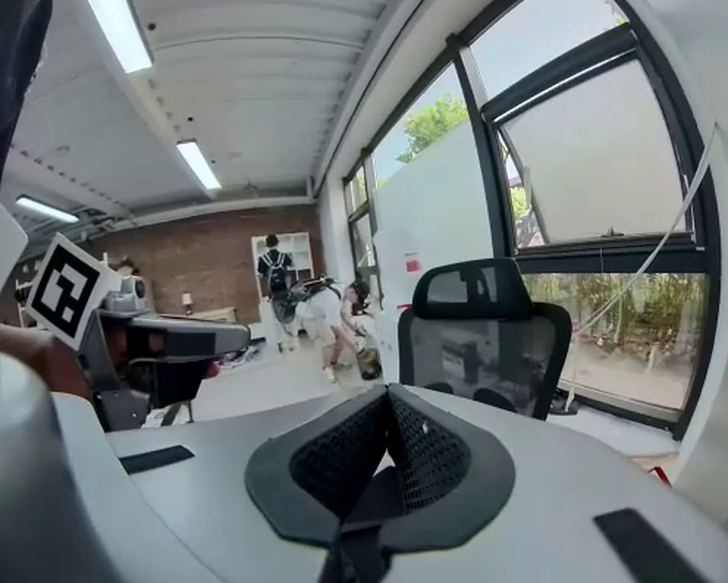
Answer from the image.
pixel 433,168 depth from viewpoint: 1440 mm.
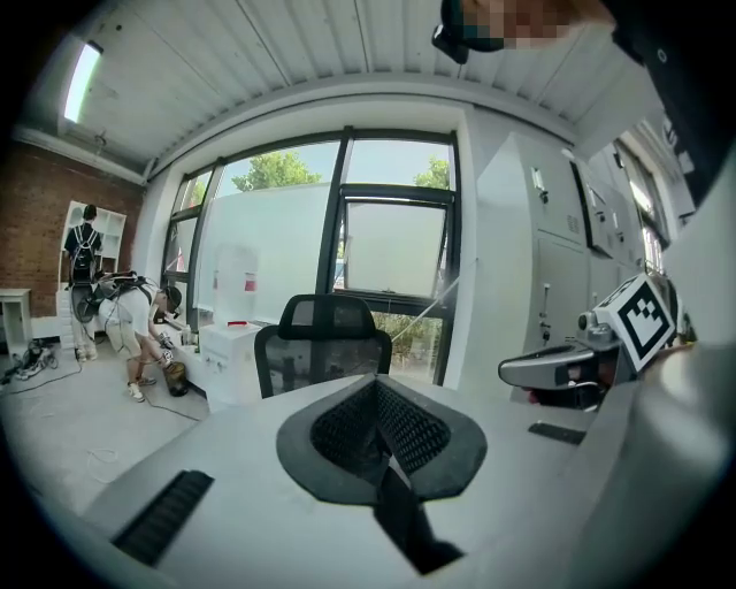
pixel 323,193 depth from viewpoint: 1271 mm.
